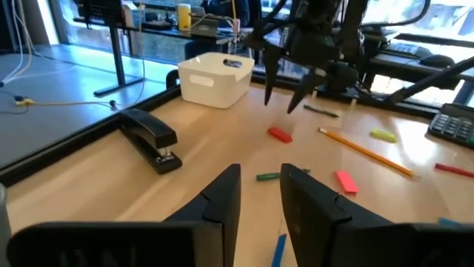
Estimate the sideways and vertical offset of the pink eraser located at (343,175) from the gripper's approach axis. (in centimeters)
14.6 cm right, then 12.4 cm down
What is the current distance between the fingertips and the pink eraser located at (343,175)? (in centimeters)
29.5 cm
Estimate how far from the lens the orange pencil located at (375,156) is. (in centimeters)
42.1 cm
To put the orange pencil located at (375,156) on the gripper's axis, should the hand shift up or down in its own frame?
down
